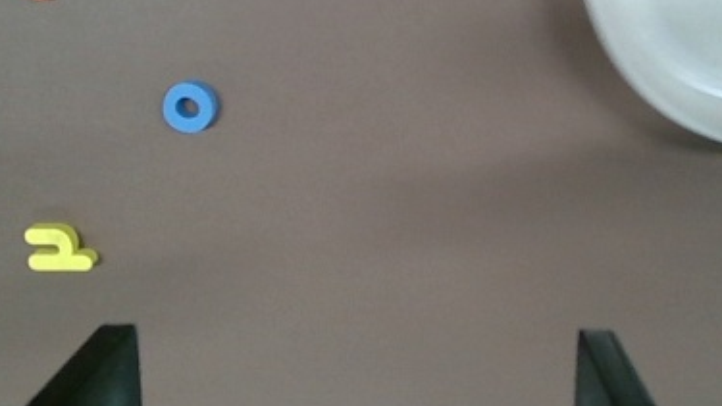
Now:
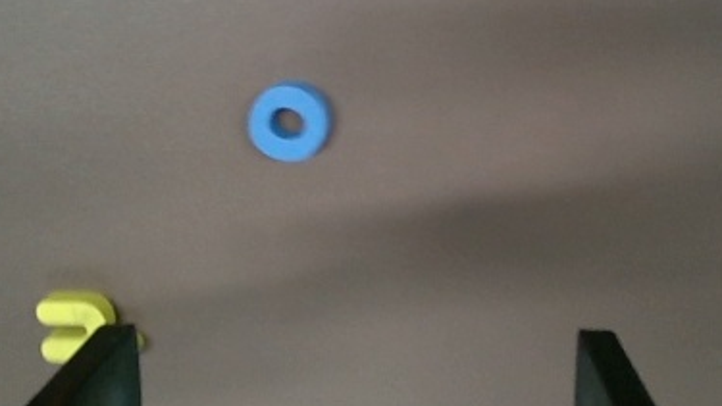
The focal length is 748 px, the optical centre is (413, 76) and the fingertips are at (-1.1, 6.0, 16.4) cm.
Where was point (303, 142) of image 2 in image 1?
[198, 120]
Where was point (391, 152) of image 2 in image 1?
[258, 127]
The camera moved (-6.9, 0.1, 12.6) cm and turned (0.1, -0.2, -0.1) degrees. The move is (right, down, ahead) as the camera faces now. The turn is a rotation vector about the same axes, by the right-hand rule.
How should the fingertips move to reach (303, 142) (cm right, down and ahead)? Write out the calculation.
Match in image 1: (198, 120)
Lens distortion: small
Without the rotation = (198, 120) rotated by (-0.1, 0.2, 0.1) degrees = (201, 121)
Shift in x = 201 - 303 = -102 px
Pixels from centre = 201 - 413 = -212 px
Depth = (focal length * move right - pixels from centre * move ahead) / shift = (748 * (-6.9) - (-212) * 12.6) / (-102) = (-5161.2 - (-2671.2)) / (-102) = -2490 / (-102) = 24.4 cm
Right of the camera = (x - centre x) * depth / focal length = (303 - 413) * 24.4 / 748 = -3.6 cm
Down from the camera = (y - centre y) * depth / focal length = (142 - 76) * 24.4 / 748 = 2.2 cm
Offset = (right, down, depth) - fingertips = (-3.6, 2.2, 24.4) - (-1.1, 6.0, 16.4) = (-2.5, -3.8, 8.0) cm
Is that point where the fingertips would close? no
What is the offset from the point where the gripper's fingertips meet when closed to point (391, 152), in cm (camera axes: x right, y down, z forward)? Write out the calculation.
Match in image 1: (258, 127)
Lens distortion: small
Without the rotation = (258, 127) rotated by (-0.1, 0.2, 0.1) degrees = (261, 128)
Shift in x = 261 - 391 = -130 px
Pixels from centre = 261 - 413 = -152 px
Depth = (focal length * move right - pixels from centre * move ahead) / shift = (748 * (-6.9) - (-152) * 12.6) / (-130) = (-5161.2 - (-1915.2)) / (-130) = -3246 / (-130) = 25.0 cm
Right of the camera = (x - centre x) * depth / focal length = (391 - 413) * 25.0 / 748 = -0.7 cm
Down from the camera = (y - centre y) * depth / focal length = (152 - 76) * 25.0 / 748 = 2.5 cm
Offset = (right, down, depth) - fingertips = (-0.7, 2.5, 25.0) - (-1.1, 6.0, 16.4) = (0.4, -3.5, 8.6) cm
Is that point where the fingertips would close? no
